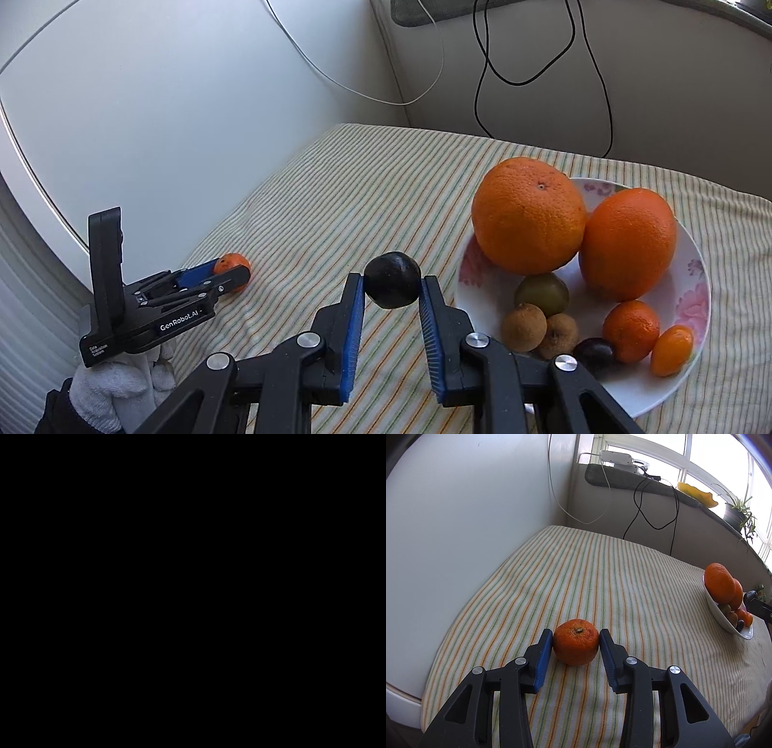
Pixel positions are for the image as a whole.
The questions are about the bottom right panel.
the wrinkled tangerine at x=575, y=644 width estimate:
3.4 cm.
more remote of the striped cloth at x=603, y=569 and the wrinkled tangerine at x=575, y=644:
The striped cloth.
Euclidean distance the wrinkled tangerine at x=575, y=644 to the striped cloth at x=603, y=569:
14.7 cm.
